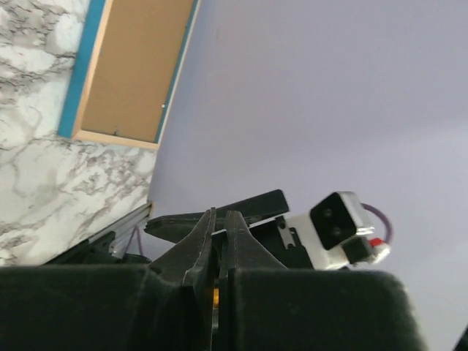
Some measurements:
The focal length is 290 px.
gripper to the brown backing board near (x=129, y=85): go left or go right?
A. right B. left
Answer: B. left
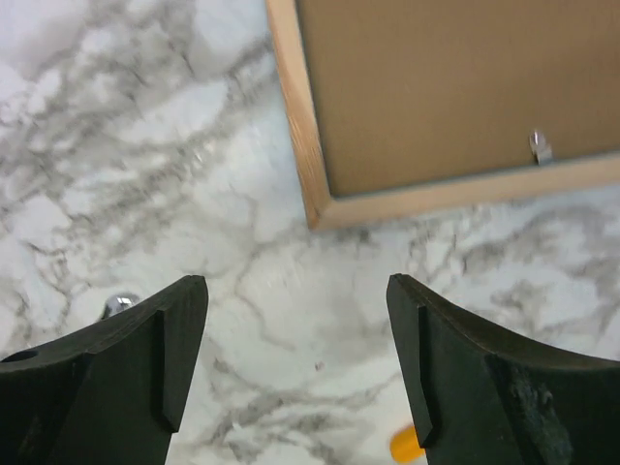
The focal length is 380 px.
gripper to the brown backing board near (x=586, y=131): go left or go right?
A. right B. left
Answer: A. right
